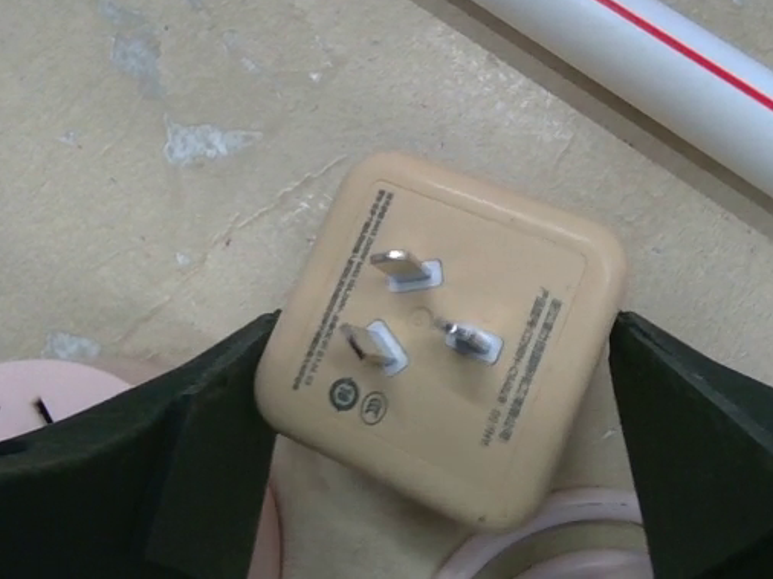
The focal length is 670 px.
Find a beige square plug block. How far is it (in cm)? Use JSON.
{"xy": [434, 349], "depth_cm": 11.4}
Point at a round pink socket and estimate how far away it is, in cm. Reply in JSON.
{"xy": [11, 396], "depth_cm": 15.1}
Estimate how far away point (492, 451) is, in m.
0.108
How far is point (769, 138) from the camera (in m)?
0.154
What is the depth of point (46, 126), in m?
0.199
